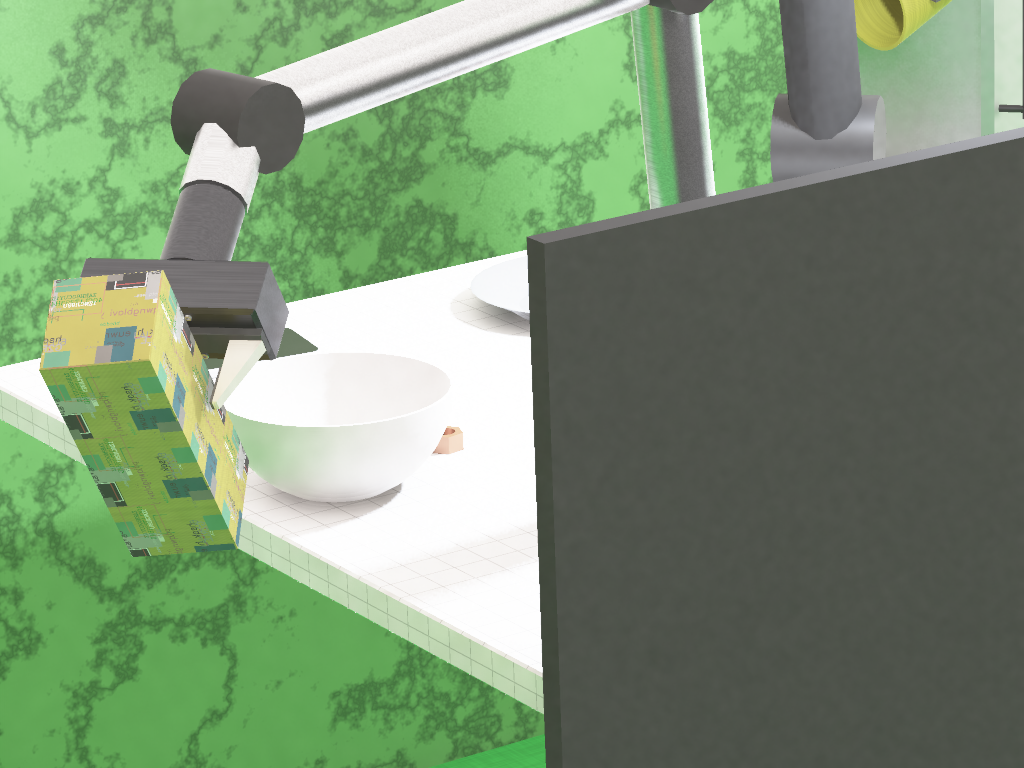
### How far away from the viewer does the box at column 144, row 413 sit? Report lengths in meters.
2.74

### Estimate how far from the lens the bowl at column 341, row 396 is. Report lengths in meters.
3.32

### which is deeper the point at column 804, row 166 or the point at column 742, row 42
point at column 742, row 42

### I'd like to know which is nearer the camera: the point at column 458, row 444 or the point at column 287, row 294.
point at column 458, row 444

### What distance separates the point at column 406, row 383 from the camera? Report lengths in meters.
3.30

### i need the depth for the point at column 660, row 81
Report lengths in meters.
3.09

